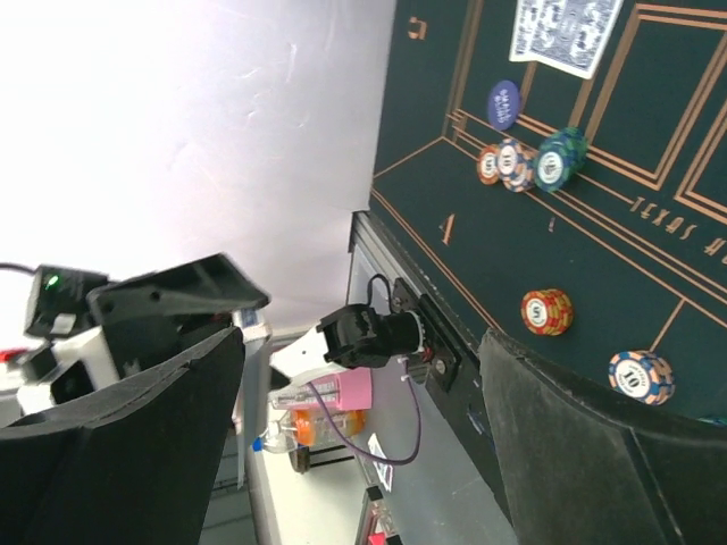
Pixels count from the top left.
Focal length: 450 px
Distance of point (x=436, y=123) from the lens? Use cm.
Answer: 57.4
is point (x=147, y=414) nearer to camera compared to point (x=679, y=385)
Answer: yes
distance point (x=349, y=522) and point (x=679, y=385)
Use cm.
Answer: 235.3
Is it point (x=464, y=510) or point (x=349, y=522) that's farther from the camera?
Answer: point (x=349, y=522)
